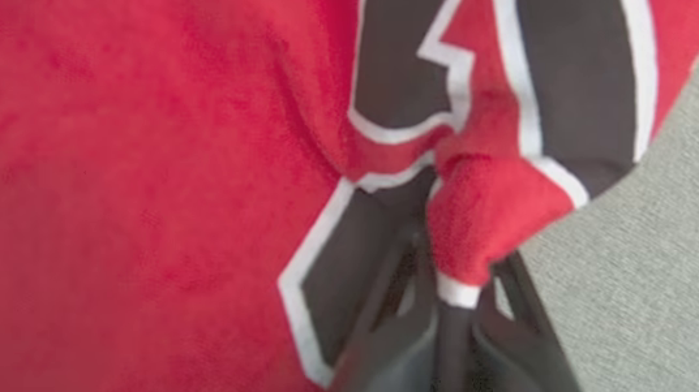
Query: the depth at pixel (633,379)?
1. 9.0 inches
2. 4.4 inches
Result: 1
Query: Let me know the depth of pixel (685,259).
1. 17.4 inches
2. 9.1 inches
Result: 2
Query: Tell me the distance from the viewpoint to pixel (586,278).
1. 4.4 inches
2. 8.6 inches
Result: 2
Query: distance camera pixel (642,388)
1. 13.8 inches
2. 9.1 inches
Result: 2
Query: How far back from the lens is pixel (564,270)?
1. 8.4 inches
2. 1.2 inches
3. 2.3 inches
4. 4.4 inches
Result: 1
